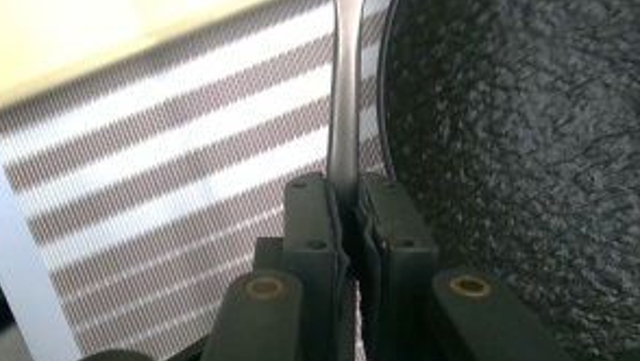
Check whether the distance from the camera to the plate @ (591,118) is below 420 mm.
Yes.
Find the distance between point (464,125) and the camera. (Unit: millimeters)
184
In three-dimensional space, how far apart are the plate @ (591,118) and point (77,281), in millimeters?
215
